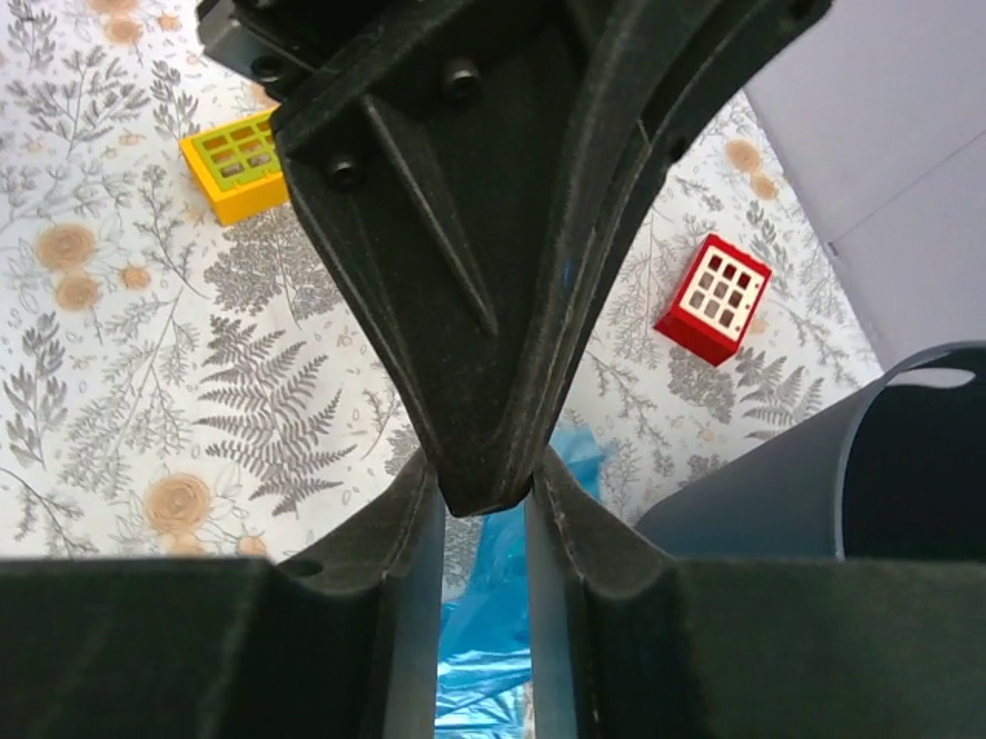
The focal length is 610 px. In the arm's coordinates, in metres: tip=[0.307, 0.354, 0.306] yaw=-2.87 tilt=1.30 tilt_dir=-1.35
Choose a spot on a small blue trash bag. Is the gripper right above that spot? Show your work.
Small blue trash bag: at (484, 645)
Spot straight below the gripper: (487, 454)
Gap right in the image ≈ 0.052 m
Gap up in the image ≈ -0.043 m
Image right, in the arm's axes = (cos(yaw), sin(yaw)) = (cos(-2.87), sin(-2.87)) = (-0.963, -0.268)
Image up, in the arm's axes = (-sin(yaw), cos(yaw)) = (0.268, -0.963)
Move = gap right × image right + gap up × image up = 0.052 × (-0.963, -0.268) + (-0.043) × (0.268, -0.963) = (-0.062, 0.027) m
Target = tip + move = (0.307, 0.354) + (-0.062, 0.027) = (0.245, 0.381) m
Length of the move = √((-0.062)² + 0.027²) = 0.068 m
Lined up (within 0.02 m)? 0.068 ≥ 0.02, so no
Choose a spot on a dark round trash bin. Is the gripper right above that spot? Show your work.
Dark round trash bin: at (878, 476)
Spot straight below the gripper: (487, 454)
Gap right in the image ≈ 0.269 m
Gap up in the image ≈ 0.052 m (measured in the arm's xy plane; from this camera angle, the point appears below the landing spot)
Image right, in the arm's axes = (cos(yaw), sin(yaw)) = (cos(-2.87), sin(-2.87)) = (-0.963, -0.268)
Image up, in the arm's axes = (-sin(yaw), cos(yaw)) = (0.268, -0.963)
Move = gap right × image right + gap up × image up = 0.269 × (-0.963, -0.268) + 0.052 × (0.268, -0.963) = (-0.245, -0.122) m
Target = tip + move = (0.307, 0.354) + (-0.245, -0.122) = (0.062, 0.232) m
Length of the move = √((-0.245)² + (-0.122)²) = 0.274 m
Lined up (within 0.02 m)? 0.274 ≥ 0.02, so no
